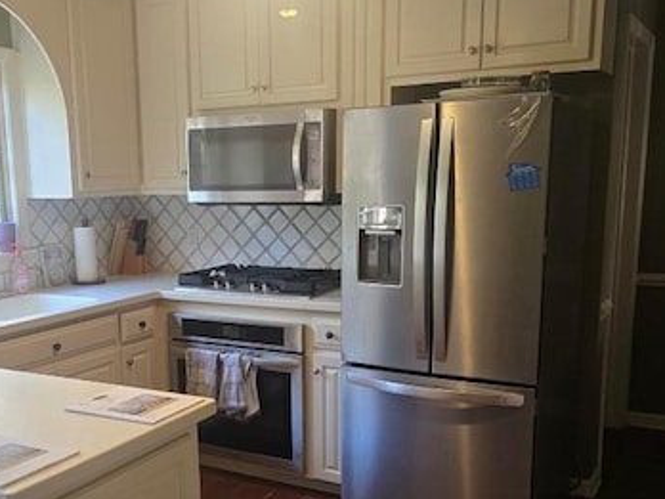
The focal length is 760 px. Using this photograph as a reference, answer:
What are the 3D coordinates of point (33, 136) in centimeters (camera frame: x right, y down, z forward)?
(-145, -55, 358)

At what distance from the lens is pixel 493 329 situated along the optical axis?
2741mm

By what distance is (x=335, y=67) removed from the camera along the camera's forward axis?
3445mm

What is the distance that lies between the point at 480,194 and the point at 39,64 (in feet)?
7.06

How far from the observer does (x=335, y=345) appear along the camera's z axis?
3218 millimetres

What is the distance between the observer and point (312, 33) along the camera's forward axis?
3.48 metres

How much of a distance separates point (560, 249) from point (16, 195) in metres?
2.47

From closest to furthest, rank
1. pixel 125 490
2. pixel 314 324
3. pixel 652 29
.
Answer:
pixel 125 490
pixel 314 324
pixel 652 29

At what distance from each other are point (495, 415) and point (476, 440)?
0.40 feet

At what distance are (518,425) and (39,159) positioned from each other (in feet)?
8.12

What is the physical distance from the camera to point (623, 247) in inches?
162

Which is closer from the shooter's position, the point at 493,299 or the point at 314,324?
the point at 493,299

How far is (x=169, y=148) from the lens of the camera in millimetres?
3854

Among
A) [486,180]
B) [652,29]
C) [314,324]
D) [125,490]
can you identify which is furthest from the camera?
[652,29]

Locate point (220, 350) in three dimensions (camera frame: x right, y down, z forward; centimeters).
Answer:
(-51, 47, 342)

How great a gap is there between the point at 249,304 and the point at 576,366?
4.55 feet

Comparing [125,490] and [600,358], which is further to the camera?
[600,358]

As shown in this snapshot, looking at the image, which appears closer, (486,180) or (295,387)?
(486,180)

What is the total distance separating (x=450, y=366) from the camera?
282 centimetres

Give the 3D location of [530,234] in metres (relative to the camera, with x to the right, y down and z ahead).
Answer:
(0.65, -0.04, 2.67)

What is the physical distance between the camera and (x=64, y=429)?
1.57 meters

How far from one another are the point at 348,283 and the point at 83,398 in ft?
4.52

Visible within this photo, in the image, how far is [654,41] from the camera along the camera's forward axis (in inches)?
163
